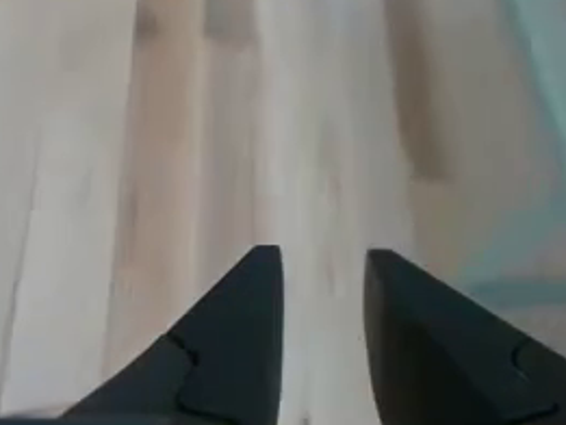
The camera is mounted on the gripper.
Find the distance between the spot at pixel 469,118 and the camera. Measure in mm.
487
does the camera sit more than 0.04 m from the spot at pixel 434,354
yes
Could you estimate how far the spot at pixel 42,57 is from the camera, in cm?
40.8
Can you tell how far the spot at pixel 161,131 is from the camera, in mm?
411
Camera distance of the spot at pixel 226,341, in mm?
75
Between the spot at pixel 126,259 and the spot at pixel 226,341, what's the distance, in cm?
30.9
